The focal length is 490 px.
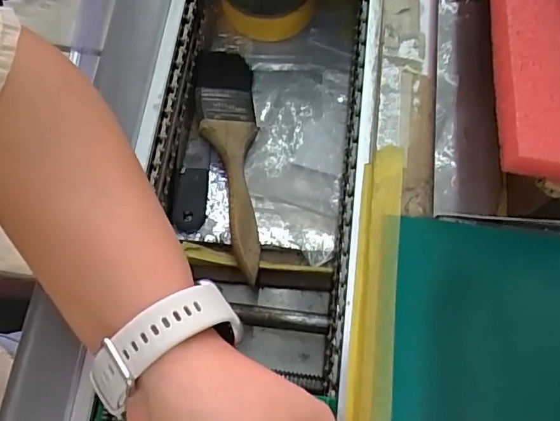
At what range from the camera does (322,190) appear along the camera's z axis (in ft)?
1.260

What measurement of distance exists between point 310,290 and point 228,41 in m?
0.233

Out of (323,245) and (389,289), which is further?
(323,245)

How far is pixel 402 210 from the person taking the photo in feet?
0.944

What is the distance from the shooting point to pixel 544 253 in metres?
0.283

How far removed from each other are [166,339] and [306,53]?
0.312 metres

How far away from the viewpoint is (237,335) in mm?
229

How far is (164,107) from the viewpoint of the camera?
0.325 m

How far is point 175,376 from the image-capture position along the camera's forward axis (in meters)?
0.192

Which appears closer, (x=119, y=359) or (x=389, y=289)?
(x=119, y=359)

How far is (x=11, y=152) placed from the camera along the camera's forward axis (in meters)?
0.233

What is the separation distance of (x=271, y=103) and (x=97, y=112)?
0.191 meters

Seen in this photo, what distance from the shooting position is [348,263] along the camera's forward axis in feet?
0.954

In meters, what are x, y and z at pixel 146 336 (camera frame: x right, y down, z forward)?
(-0.054, 0.051, 0.198)

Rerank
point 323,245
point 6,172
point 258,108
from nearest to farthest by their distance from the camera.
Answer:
point 6,172 → point 323,245 → point 258,108

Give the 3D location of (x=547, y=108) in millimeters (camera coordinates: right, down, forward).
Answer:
(149, -57, 271)

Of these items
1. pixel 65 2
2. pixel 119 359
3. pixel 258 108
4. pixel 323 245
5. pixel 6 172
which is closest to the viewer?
pixel 119 359

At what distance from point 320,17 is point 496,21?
0.180 metres

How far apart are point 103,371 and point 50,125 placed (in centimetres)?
12.2

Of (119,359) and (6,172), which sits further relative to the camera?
(6,172)

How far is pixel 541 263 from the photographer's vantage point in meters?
0.280

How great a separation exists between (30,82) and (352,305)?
20.8cm

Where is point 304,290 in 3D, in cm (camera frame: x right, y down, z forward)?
(2.0, 6.4, 38.9)
